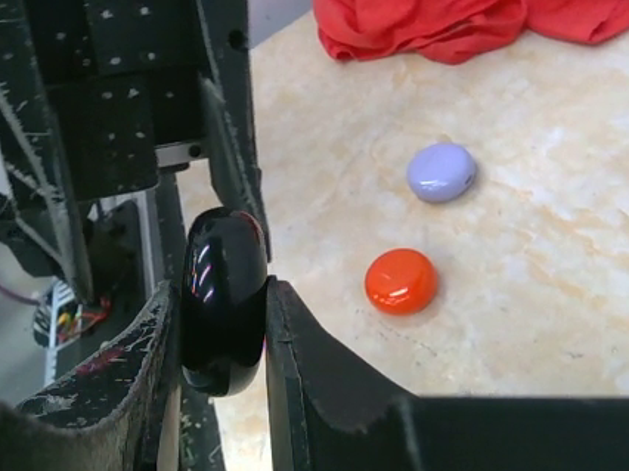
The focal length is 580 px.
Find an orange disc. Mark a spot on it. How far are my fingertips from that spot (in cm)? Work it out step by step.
Where the fingertips would meet: at (233, 293), depth: about 14.9 cm
Orange disc: at (400, 276), depth: about 38.9 cm
Forward = object depth - fingertip depth = 38.9 - 14.9 = 24.0 cm
Right of the fingertips: about 10.6 cm
Down from the fingertips: about 2.2 cm
Distance = sqrt(forward^2 + right^2 + down^2) = sqrt(24.0^2 + 10.6^2 + 2.2^2) = 26.3 cm
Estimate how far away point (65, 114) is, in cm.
22.5
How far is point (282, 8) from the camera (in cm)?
73.5
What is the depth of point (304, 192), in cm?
51.8
